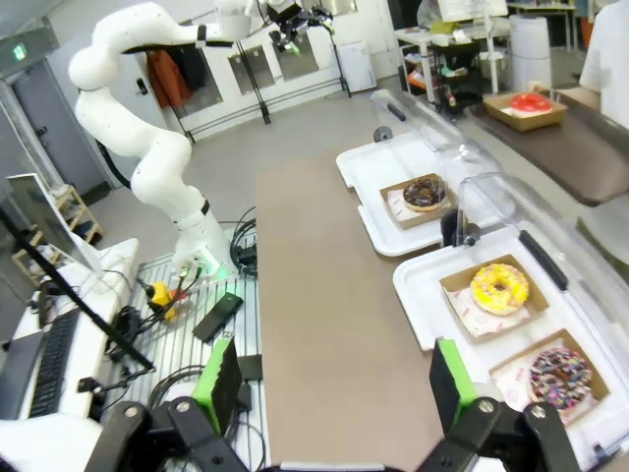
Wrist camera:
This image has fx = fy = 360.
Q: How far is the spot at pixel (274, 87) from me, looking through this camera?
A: 3.98 meters
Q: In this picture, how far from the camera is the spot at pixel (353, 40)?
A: 3.70 meters
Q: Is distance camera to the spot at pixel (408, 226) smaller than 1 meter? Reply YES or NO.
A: YES
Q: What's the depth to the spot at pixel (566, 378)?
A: 0.36 meters
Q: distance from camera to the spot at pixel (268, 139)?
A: 3.49 meters
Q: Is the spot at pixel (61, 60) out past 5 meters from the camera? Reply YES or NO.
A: NO
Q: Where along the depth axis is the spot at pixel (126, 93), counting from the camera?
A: 3.38 meters
